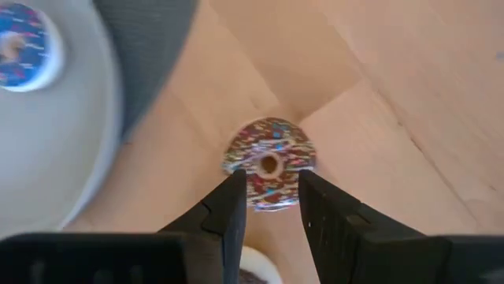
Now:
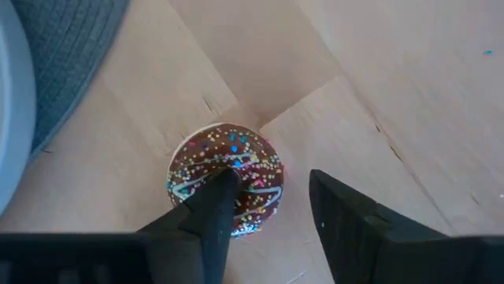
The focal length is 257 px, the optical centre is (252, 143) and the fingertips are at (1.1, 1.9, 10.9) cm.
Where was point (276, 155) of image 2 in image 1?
[310, 141]
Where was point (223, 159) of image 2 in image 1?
[267, 143]
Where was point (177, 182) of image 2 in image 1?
[231, 161]
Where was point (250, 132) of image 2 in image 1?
[288, 123]
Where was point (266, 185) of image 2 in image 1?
[303, 164]
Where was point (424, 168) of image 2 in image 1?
[441, 157]
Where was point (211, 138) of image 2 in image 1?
[258, 127]
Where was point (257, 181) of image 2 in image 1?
[295, 161]
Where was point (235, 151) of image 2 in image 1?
[276, 137]
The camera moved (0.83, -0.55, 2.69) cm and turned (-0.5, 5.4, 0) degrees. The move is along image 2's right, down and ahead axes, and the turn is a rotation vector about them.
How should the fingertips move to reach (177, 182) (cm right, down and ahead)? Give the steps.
Same point in image 1: (231, 161)
Lens distortion: small
Corrected for the turn = (231, 161) rotated by (0.5, -5.4, 0) degrees = (206, 159)
Parallax in x = 206 - 177 = 29 px
Pixels from centre = 206 - 252 = -46 px
Depth = (focal length * move right - pixels from centre * move ahead) / parallax = (257 * 0.83 - (-46) * 2.69) / 29 = (213.31 - (-123.74)) / 29 = 337.05 / 29 = 11.6 cm
Right of the camera = (x - centre x) * depth / focal length = (177 - 252) * 11.6 / 257 = -3.4 cm
Down from the camera = (y - centre y) * depth / focal length = (182 - 143) * 11.6 / 257 = 1.8 cm
Offset = (right, down, depth) - fingertips = (-3.4, 1.8, 11.6) - (1.1, 1.9, 10.9) = (-4.5, -0.1, 0.7) cm
Would closing now pinch that exact spot? maybe
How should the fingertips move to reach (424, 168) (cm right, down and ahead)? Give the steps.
Same point in image 1: (441, 157)
Lens distortion: small
Corrected for the turn = (441, 157) rotated by (0.5, -5.4, 0) degrees = (406, 154)
Parallax in x = 406 - 424 = -18 px
Pixels from centre = 406 - 252 = 154 px
Depth = (focal length * move right - pixels from centre * move ahead) / parallax = (257 * 0.83 - 154 * 2.69) / (-18) = (213.31 - 414.26) / (-18) = -200.95 / (-18) = 11.2 cm
Right of the camera = (x - centre x) * depth / focal length = (424 - 252) * 11.2 / 257 = 7.5 cm
Down from the camera = (y - centre y) * depth / focal length = (168 - 143) * 11.2 / 257 = 1.1 cm
Offset = (right, down, depth) - fingertips = (7.5, 1.1, 11.2) - (1.1, 1.9, 10.9) = (6.4, -0.8, 0.3) cm
Would closing now pinch that exact spot? no
